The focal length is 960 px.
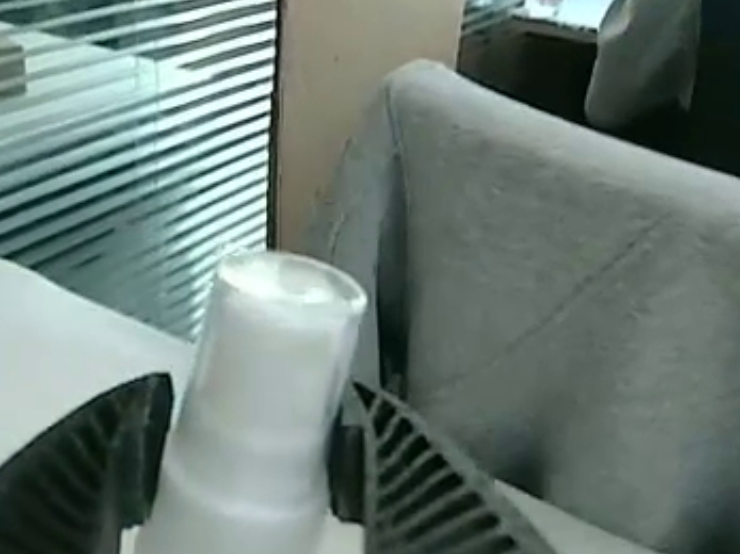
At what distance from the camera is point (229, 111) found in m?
1.131

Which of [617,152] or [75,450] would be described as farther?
[617,152]

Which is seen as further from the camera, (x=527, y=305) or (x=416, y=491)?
(x=527, y=305)

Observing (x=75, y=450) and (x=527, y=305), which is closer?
(x=75, y=450)

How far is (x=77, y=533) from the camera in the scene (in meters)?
0.098

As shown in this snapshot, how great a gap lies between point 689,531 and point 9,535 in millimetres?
445

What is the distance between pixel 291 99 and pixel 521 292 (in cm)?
72.4

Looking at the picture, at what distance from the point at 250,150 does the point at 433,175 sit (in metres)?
0.717

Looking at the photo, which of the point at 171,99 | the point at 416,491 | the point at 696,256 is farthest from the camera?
the point at 171,99

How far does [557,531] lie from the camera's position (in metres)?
0.494

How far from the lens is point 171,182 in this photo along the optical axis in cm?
108.4

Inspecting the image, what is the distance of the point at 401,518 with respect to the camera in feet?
0.346

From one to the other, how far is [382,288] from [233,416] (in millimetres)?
419

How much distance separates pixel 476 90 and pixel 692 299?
154mm

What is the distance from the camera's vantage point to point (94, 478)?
0.108 m

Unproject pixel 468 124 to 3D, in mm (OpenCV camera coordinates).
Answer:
(48, -75, 475)

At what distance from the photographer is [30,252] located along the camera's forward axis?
935 millimetres

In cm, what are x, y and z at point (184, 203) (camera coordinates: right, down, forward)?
(-21.8, -8.7, 111.3)

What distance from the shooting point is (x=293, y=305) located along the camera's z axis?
129 mm

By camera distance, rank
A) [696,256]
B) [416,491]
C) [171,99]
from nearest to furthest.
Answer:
[416,491] < [696,256] < [171,99]

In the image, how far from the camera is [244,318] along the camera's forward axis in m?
0.128

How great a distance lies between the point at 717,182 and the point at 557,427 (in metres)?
0.147

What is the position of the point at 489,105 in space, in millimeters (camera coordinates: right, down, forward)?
(59, -85, 483)
